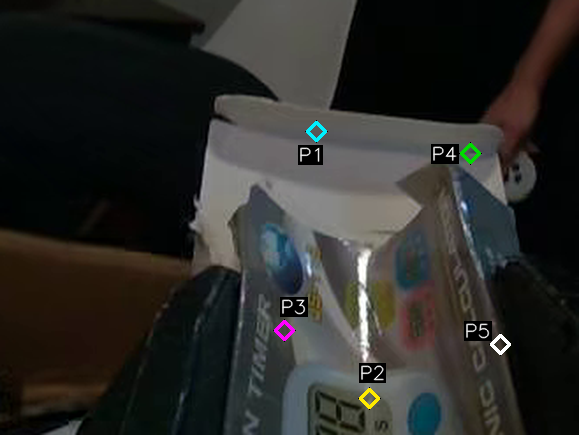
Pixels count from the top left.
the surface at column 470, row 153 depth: 158 millimeters
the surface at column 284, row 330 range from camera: 111 millimeters
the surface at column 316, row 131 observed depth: 153 millimeters
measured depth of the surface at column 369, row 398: 109 millimeters
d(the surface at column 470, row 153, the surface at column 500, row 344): 73 millimeters
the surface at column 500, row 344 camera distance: 92 millimeters
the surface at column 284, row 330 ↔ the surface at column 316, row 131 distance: 55 millimeters
